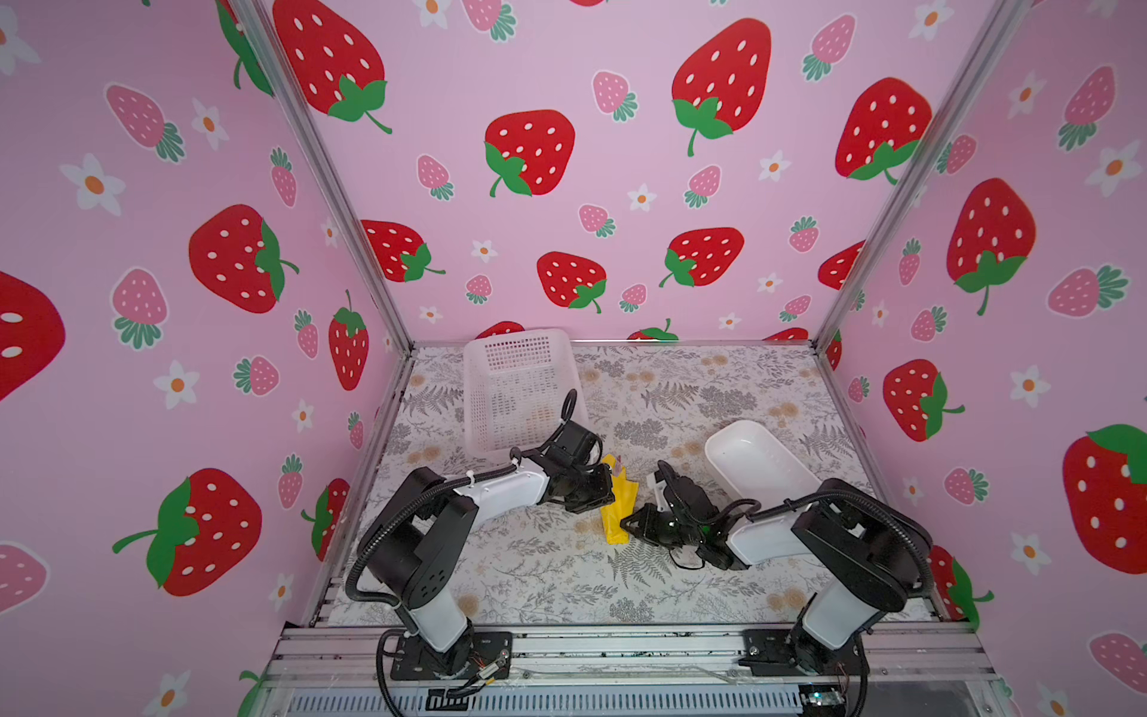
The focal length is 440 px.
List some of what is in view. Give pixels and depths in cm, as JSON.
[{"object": "white rectangular plastic tray", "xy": [740, 456], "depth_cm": 100.7}]
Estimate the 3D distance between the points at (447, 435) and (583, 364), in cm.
40.1
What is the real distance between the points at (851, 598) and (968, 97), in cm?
89.0
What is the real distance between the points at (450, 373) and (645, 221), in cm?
63.6
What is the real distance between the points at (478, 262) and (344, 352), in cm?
37.3
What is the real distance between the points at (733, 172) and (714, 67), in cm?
20.5
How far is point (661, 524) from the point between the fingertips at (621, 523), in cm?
11.9
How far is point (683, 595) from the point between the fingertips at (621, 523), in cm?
17.5
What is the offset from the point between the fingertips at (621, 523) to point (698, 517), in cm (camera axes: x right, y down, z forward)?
11.5, -6.7, -18.0
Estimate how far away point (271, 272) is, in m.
0.762
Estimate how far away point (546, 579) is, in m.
0.841
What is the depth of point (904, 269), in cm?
95.4
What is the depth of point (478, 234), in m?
1.033
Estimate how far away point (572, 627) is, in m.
0.799
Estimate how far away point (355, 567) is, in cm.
40.9
